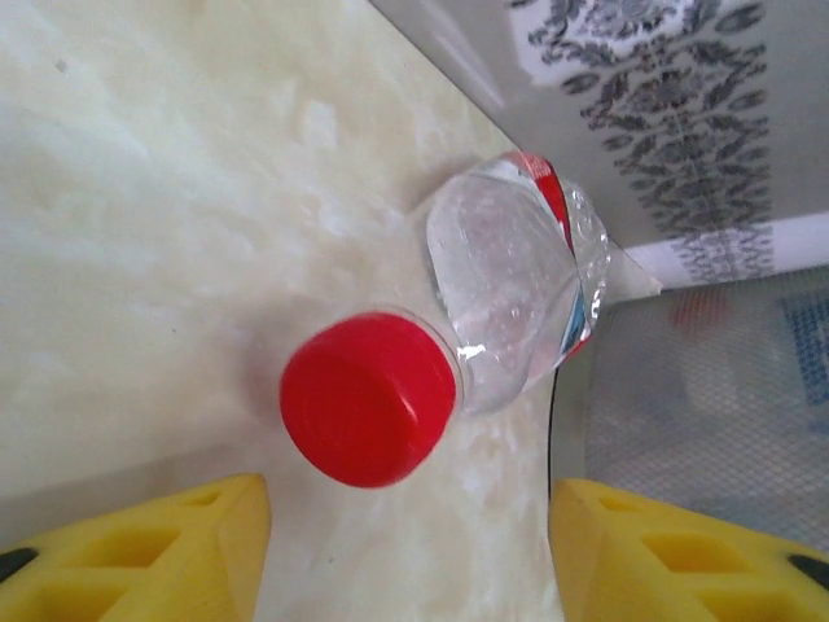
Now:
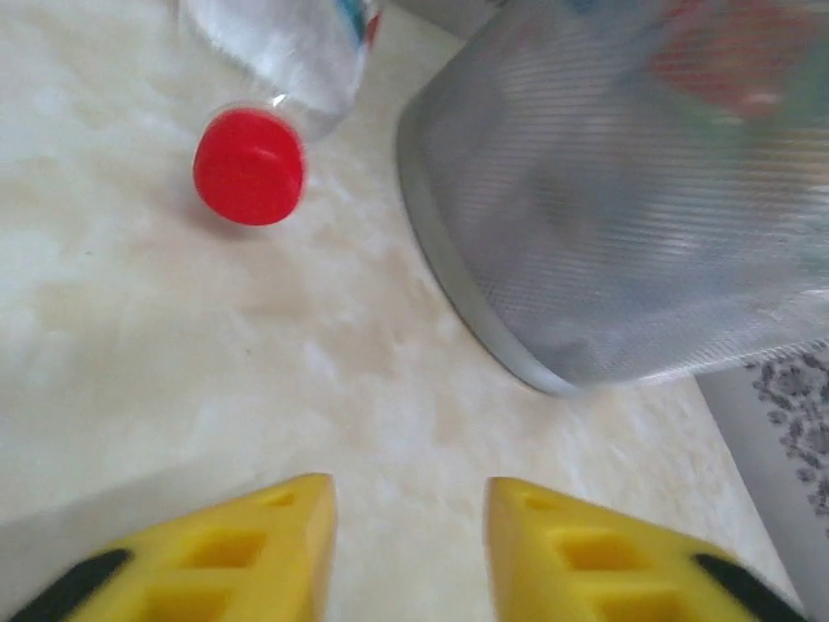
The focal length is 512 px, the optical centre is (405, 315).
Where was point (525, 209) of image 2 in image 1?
hidden
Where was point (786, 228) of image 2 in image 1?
out of view
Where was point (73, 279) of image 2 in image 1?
[315, 597]
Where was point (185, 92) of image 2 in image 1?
hidden
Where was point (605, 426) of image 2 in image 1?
out of view
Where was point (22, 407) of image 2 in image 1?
out of view
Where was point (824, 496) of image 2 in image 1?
out of view
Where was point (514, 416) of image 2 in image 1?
out of view
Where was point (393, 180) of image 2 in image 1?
[546, 422]
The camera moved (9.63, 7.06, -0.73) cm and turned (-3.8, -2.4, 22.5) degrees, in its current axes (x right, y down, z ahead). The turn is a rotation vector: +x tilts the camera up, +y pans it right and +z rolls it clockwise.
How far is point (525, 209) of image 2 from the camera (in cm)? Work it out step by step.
Match in image 1: hidden, so can't triangulate
Estimated depth ≈ 21.2 cm
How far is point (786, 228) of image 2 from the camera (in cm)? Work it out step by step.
Match in image 1: out of view, so can't triangulate
Estimated depth ≈ 16.9 cm
